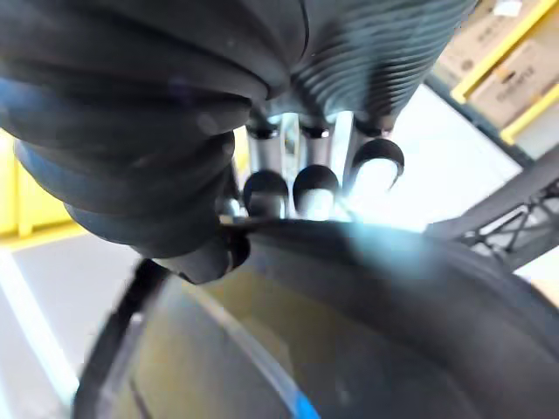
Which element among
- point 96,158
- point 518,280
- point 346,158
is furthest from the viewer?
point 346,158

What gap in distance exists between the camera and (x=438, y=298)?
0.077 metres

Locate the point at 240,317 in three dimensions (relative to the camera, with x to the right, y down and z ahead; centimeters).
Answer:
(-1.3, 3.8, 10.3)

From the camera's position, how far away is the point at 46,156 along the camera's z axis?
5.3 centimetres

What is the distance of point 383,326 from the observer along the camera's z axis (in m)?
0.081

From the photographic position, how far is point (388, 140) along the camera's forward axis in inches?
4.23

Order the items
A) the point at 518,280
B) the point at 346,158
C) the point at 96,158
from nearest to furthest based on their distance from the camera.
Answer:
1. the point at 96,158
2. the point at 518,280
3. the point at 346,158

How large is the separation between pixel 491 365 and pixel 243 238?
0.080 metres

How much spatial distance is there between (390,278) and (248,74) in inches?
2.78

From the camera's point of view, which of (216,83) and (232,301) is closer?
(216,83)

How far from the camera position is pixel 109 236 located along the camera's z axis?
7.0 cm

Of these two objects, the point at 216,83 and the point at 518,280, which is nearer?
the point at 216,83

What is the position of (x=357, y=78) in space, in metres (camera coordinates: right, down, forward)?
(0.026, -0.044, 0.082)

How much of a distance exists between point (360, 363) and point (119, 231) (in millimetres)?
80

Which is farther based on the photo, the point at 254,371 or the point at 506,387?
the point at 254,371

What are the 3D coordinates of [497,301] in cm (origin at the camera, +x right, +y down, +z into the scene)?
(6.3, 2.3, 7.3)

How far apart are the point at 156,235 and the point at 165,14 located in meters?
0.050

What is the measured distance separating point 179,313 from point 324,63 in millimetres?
139

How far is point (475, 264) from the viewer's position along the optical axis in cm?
7.9

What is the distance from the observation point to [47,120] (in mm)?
44

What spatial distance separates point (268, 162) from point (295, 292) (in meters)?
0.062

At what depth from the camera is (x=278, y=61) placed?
6.1 cm

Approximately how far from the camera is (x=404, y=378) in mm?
74
